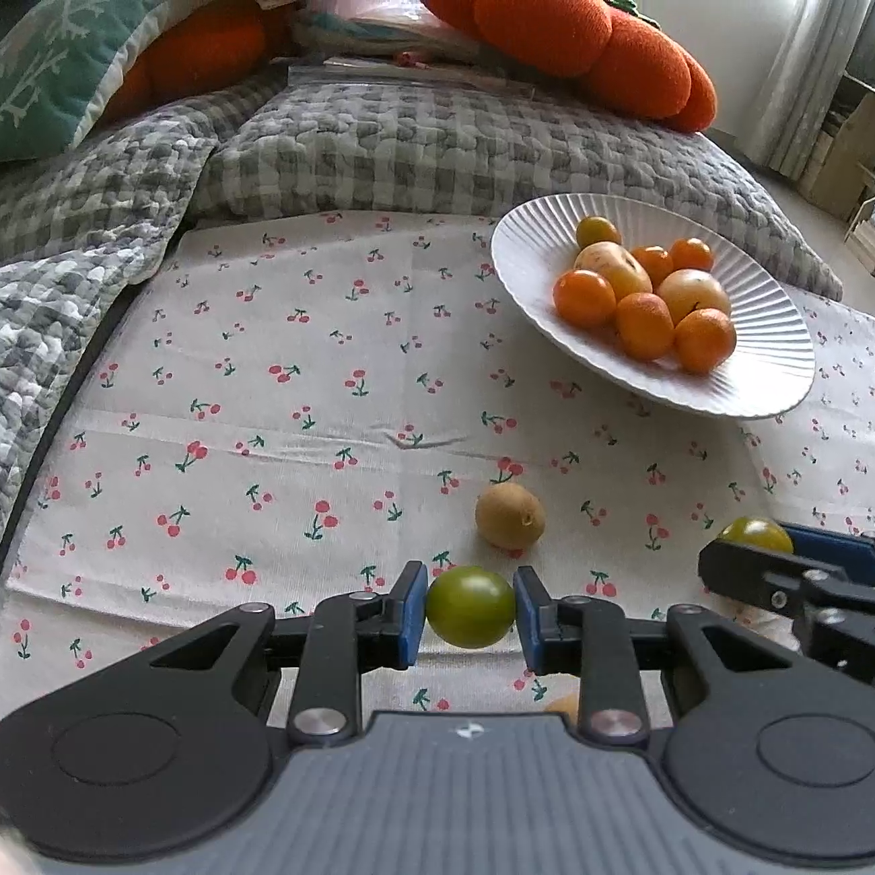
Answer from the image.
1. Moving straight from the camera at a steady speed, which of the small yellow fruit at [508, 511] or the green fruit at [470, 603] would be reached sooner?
the green fruit
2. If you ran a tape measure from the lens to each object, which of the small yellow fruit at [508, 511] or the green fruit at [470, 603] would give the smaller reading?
the green fruit
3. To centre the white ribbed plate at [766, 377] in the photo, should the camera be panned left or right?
right
